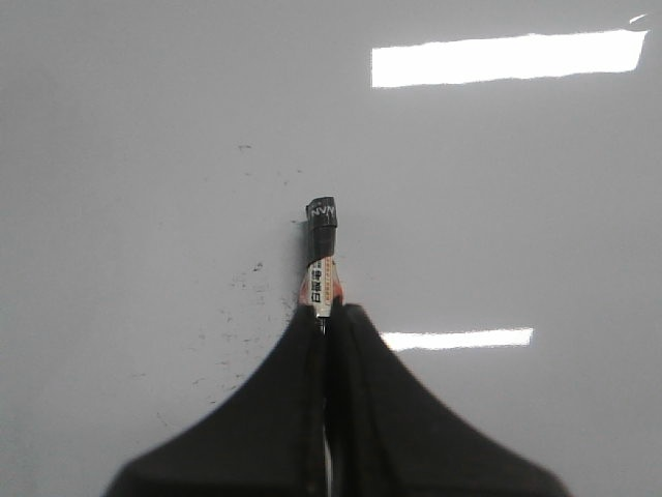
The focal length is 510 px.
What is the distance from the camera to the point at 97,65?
394 mm

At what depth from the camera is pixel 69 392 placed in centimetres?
33.0

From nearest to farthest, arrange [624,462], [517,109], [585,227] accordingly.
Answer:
[624,462]
[585,227]
[517,109]

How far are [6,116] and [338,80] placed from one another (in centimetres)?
25.0

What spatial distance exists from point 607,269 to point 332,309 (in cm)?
30.2

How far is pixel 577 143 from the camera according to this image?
379mm

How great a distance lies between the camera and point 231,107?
38.7cm

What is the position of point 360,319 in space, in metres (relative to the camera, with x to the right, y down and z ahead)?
(0.006, 0.020, 0.107)

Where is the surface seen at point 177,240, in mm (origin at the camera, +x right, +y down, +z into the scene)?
(-109, 11, 359)

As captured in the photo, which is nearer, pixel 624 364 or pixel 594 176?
pixel 624 364

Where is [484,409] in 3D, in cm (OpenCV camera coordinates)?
(9.8, 11.8, 32.8)

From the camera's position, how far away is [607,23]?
1.330ft

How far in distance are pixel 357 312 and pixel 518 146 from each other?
0.31 m

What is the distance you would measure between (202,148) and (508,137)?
0.23 m

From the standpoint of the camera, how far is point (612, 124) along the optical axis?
38.3cm

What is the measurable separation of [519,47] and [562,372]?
24.5 centimetres

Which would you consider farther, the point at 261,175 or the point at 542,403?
the point at 261,175

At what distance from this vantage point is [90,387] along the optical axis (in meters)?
0.33

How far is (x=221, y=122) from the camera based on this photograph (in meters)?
0.38

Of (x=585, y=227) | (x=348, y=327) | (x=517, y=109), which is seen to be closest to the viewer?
(x=348, y=327)

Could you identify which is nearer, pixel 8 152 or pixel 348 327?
pixel 348 327

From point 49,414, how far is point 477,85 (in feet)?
1.24

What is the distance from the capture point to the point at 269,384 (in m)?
0.08
